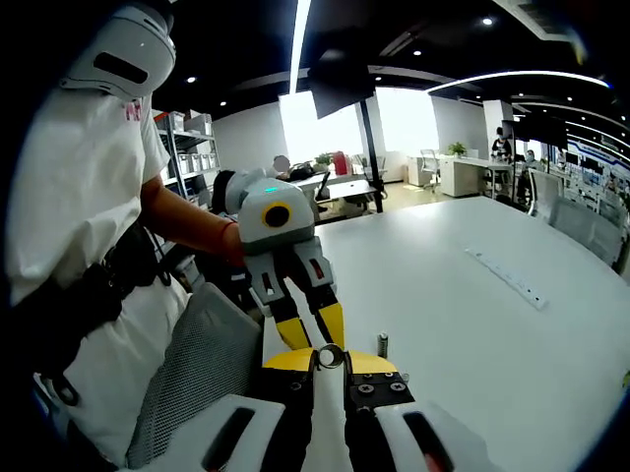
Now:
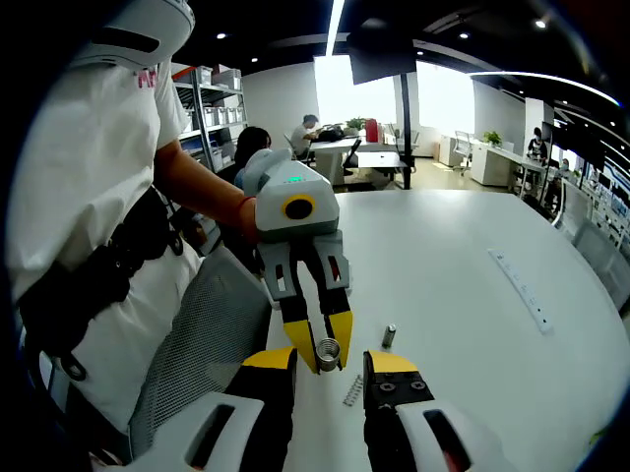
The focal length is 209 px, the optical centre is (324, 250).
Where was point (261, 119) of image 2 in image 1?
[233, 164]
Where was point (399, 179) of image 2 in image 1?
[372, 207]
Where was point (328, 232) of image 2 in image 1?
[306, 239]
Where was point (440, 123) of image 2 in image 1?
[405, 145]
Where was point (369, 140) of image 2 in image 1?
[339, 173]
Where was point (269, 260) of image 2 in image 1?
[255, 270]
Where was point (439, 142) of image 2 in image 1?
[406, 164]
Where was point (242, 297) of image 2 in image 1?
[233, 330]
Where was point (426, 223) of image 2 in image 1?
[403, 239]
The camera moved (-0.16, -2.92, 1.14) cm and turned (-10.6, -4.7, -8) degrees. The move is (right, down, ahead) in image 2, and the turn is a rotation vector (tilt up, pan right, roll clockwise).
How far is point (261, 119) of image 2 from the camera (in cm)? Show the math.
In image 1: (233, 164)
Lens distortion: too large to triangulate
Depth ≈ 360.5 cm
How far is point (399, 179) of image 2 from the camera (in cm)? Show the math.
In image 1: (372, 207)
Lens distortion: too large to triangulate
Depth ≈ 267.8 cm
